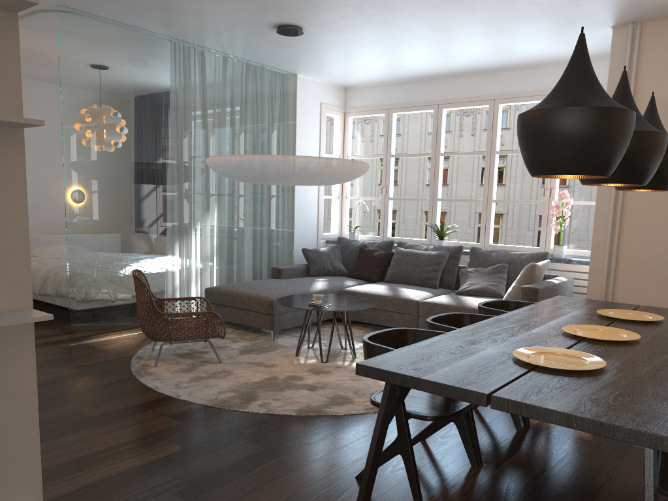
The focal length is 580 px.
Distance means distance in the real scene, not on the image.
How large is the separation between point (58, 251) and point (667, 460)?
706 cm

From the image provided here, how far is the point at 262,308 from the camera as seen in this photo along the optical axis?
5342mm

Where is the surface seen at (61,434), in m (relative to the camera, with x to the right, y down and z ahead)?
(-1.48, 1.00, 3.07)

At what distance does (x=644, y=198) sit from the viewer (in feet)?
15.6

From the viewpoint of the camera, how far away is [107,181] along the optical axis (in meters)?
5.17

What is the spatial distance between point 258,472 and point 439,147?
16.7ft

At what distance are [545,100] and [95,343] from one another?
4321 millimetres

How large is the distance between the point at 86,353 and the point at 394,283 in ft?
10.5

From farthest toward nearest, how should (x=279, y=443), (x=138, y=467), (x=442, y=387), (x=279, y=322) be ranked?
(x=279, y=322), (x=279, y=443), (x=138, y=467), (x=442, y=387)

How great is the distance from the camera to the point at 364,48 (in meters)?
5.80

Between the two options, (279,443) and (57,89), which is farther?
(57,89)

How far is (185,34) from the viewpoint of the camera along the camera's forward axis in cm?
552

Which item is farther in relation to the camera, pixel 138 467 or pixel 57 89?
pixel 57 89

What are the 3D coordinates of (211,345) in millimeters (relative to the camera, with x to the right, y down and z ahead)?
(-965, 745, 4498)

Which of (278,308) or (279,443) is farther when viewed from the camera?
(278,308)

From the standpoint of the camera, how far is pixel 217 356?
452cm

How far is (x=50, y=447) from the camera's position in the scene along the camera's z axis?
2910 millimetres

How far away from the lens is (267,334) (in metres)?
5.56

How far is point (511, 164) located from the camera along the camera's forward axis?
61017mm

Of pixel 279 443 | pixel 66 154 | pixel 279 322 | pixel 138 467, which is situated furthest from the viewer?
pixel 279 322

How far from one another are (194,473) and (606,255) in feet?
12.7

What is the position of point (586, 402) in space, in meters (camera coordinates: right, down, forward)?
(0.81, 0.49, 1.82)

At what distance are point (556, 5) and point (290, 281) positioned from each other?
3522 millimetres
